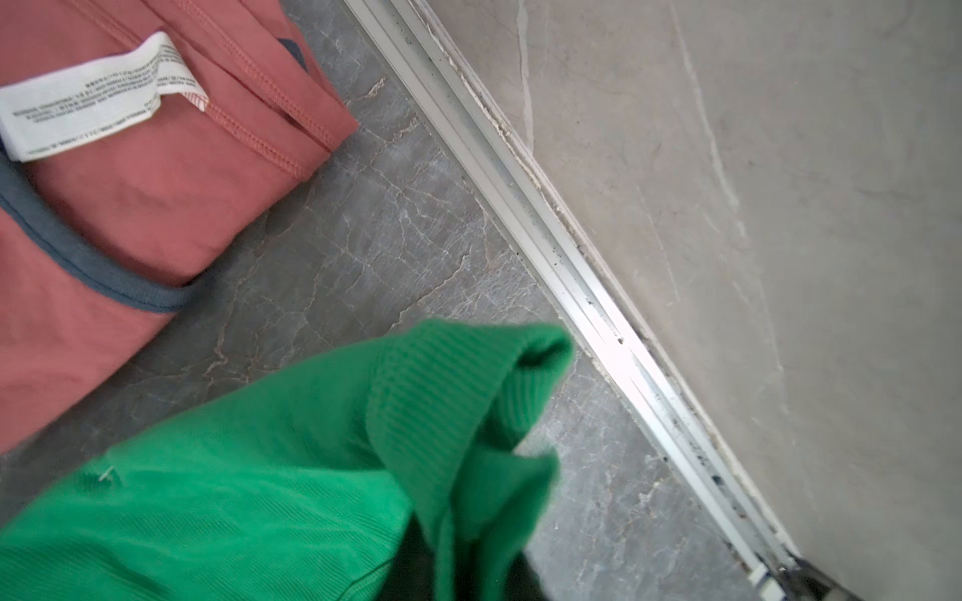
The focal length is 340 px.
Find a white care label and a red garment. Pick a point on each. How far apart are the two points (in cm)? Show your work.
White care label: at (68, 107), depth ≈ 14.5 cm
Red garment: at (162, 189), depth ≈ 15.3 cm
Difference in the image plane ≈ 4.5 cm
Depth difference = 15.3 - 14.5 = 0.8 cm
Total distance = √(difference in the image plane² + depth difference²) = √(4.5² + 0.8²) = 4.6 cm
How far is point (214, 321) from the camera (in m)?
0.17
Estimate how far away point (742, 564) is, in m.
0.27
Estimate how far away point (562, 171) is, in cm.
23.2
